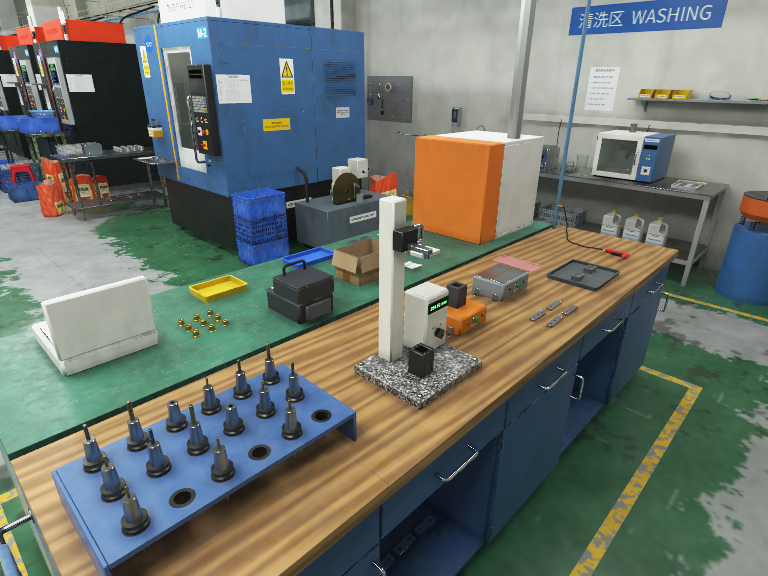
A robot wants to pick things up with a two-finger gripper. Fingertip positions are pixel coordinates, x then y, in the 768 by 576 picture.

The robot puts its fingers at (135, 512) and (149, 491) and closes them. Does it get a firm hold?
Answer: No

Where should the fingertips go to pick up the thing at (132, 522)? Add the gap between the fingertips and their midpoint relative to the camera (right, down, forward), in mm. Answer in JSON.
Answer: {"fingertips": [[111, 512], [147, 488]], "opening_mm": 67, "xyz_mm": [-465, 389, 879]}

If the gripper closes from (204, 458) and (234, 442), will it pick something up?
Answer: Yes

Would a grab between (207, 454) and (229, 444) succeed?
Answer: Yes

